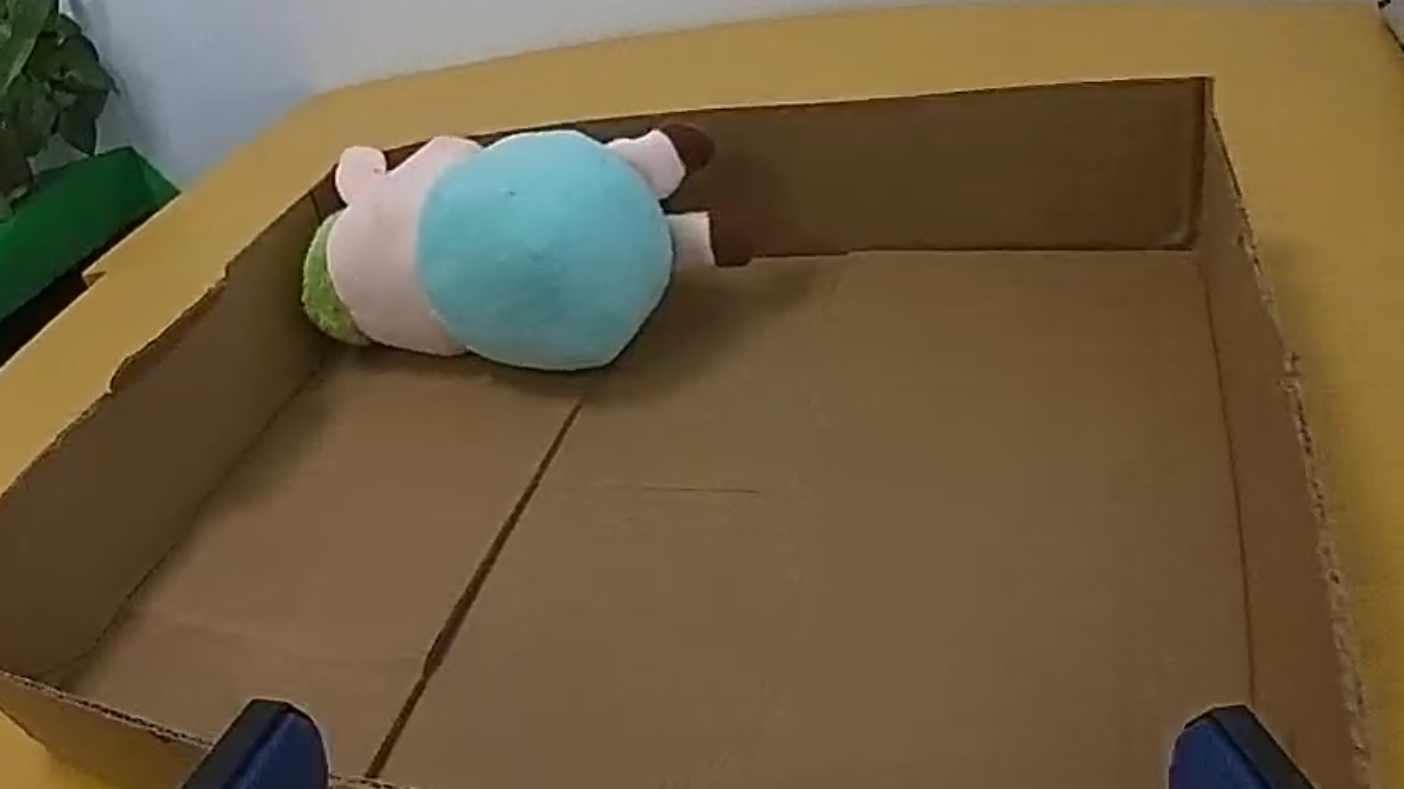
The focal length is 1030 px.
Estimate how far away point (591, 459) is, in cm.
40.2
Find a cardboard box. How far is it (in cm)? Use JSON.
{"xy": [831, 619], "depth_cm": 31.4}
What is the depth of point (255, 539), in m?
0.398
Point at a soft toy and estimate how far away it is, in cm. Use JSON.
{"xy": [534, 251], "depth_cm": 39.5}
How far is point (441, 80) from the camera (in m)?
0.984
